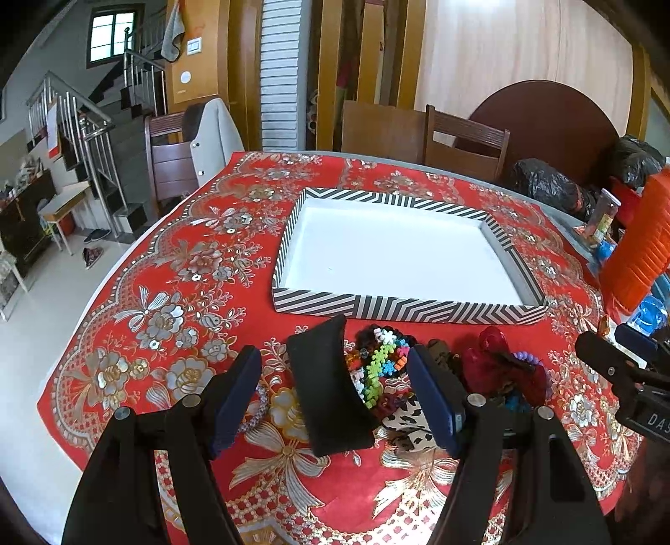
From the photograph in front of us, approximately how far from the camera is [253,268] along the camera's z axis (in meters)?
0.31

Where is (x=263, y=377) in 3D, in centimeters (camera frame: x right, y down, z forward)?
(-6.3, 8.4, 20.8)

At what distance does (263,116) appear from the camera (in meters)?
1.02

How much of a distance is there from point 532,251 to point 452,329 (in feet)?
1.01

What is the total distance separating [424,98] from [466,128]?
0.949ft

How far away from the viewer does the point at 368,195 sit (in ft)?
1.30

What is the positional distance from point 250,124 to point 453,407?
131.8cm

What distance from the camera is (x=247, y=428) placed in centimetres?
17.2

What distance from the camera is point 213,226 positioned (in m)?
0.37

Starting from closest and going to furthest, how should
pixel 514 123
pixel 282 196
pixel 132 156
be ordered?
pixel 282 196 < pixel 514 123 < pixel 132 156

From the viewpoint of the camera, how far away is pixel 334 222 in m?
0.38

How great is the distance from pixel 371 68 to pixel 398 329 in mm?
1097

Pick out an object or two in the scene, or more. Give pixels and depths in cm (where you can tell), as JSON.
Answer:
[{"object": "curved black bracelet stand", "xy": [327, 386]}, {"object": "orange bottle", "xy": [637, 239]}, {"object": "dark red bow", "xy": [494, 361], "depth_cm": 18.9}]

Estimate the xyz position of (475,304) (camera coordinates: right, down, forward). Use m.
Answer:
(0.142, 0.023, 0.233)

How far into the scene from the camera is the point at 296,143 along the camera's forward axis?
43.38 inches

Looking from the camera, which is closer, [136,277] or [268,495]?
[268,495]

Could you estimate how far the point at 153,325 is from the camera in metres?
0.23

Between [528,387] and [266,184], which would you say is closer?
[528,387]
